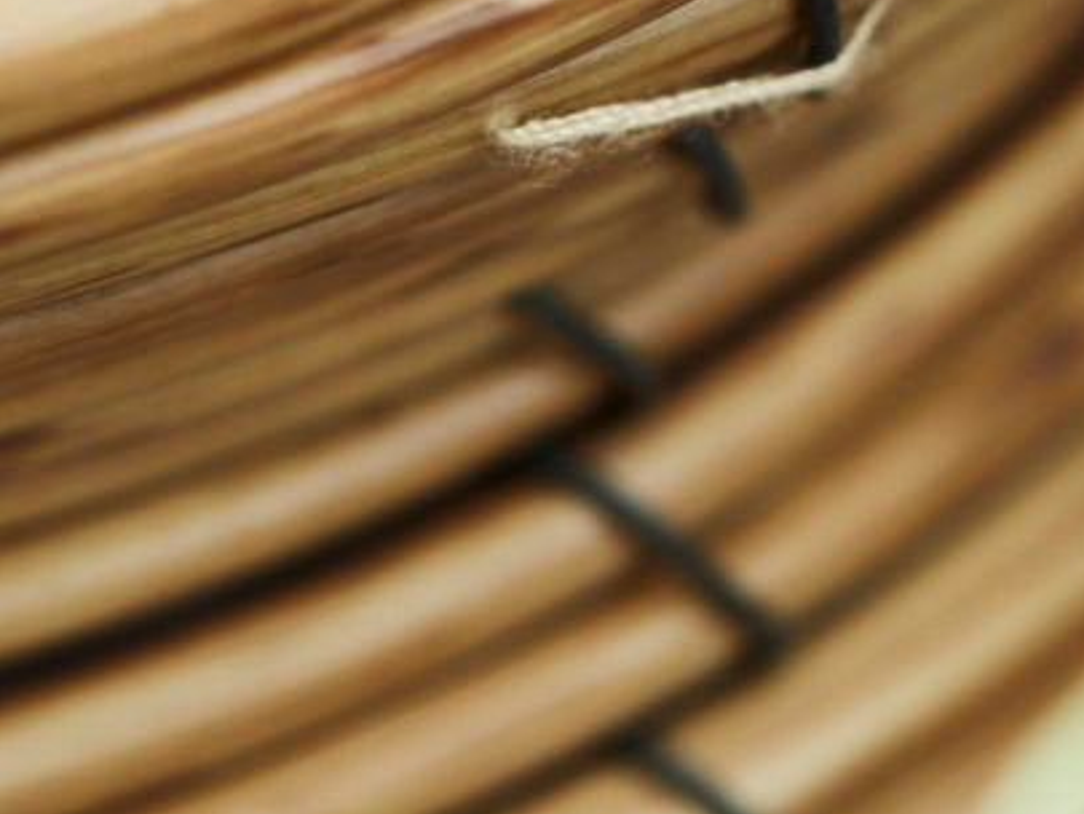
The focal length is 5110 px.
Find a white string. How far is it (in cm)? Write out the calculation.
Location: (683, 103)
Opposite edges: (499, 148), (871, 44)
Size in the image = sqrt((871 - 499)^2 + (148 - 44)^2) = 386 px
Actual size ≈ 1.7 cm
Distance from the camera = focal length * actual size / size in the image = 5110 * 1.7 / 386 = 22.5 cm
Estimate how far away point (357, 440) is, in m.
0.26
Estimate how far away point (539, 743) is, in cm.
26.9
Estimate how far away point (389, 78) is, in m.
0.21
